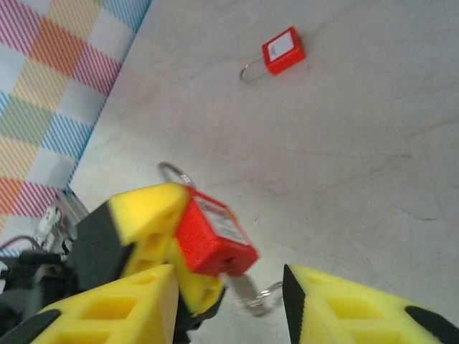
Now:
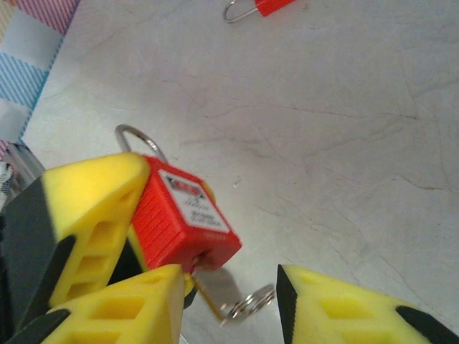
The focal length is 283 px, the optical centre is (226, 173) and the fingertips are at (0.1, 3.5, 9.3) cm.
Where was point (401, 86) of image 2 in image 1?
[394, 130]
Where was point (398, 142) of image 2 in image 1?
[396, 179]
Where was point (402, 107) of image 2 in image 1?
[397, 148]
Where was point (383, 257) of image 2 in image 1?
[391, 285]
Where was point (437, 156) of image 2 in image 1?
[431, 190]
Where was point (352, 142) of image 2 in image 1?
[355, 180]
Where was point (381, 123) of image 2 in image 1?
[379, 162]
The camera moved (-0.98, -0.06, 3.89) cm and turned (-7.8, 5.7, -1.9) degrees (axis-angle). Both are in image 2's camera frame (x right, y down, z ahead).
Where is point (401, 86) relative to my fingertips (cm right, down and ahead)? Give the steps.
In image 1: (394, 130)
Lens distortion: small
Corrected for the turn = (394, 130) rotated by (7.8, -5.7, 1.9) degrees = (364, 98)
Parallax in x = 364 − 401 = -37 px
Pixels from centre = 364 − 226 = 138 px
Depth = (focal length × move right − pixels from centre × move ahead) ÷ parallax = (283 × (-0.98) − 138 × 3.89) ÷ (-37) = (-277.34 − 536.82) ÷ (-37) = -814.16 ÷ (-37) = 22.0 cm
Right of the camera ≈ 13.9 cm
Down from the camera ≈ -6.8 cm
Offset = (right, down, depth) − fingertips = (13.9, -6.8, 22.0) − (0.1, 3.5, 9.3) = (13.8, -10.3, 12.7) cm
Between the fingers? no
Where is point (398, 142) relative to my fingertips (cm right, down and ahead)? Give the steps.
In image 1: (396, 179)
Lens distortion: small
Corrected for the turn = (396, 179) rotated by (7.8, -5.7, 1.9) degrees = (361, 146)
Parallax in x = 361 − 398 = -37 px
Pixels from centre = 361 − 226 = 135 px
Depth = (focal length × move right − pixels from centre × move ahead) ÷ parallax = (283 × (-0.98) − 135 × 3.89) ÷ (-37) = (-277.34 − 525.15) ÷ (-37) = -802.49 ÷ (-37) = 21.7 cm
Right of the camera ≈ 13.4 cm
Down from the camera ≈ -2.3 cm
Offset = (right, down, depth) − fingertips = (13.4, -2.3, 21.7) − (0.1, 3.5, 9.3) = (13.3, -5.8, 12.4) cm
Between the fingers? no
